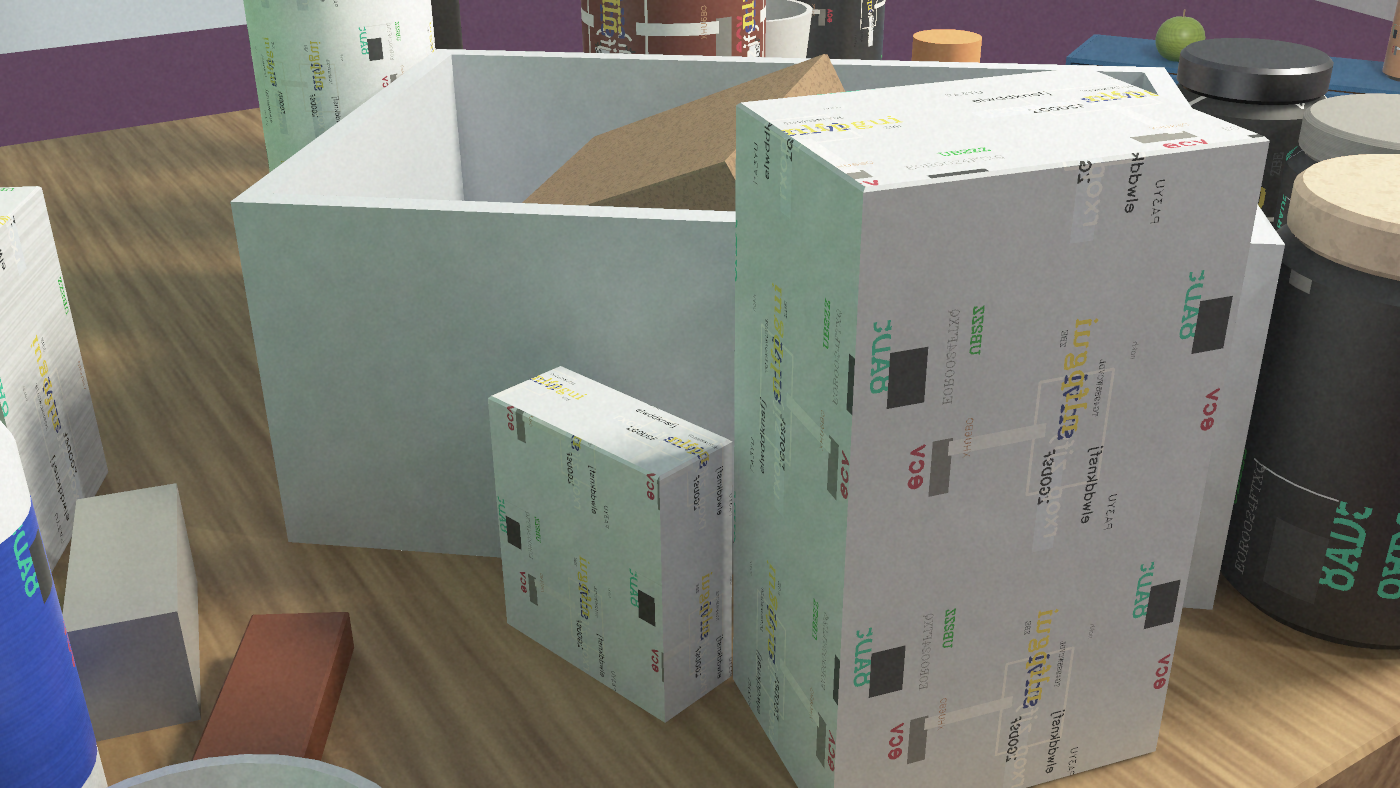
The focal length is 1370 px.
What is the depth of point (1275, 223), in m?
0.548
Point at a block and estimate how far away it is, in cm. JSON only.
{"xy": [134, 611], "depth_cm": 36.3}
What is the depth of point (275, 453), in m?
0.444
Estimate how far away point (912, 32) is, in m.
4.463
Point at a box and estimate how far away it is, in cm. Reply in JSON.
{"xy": [975, 418], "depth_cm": 29.4}
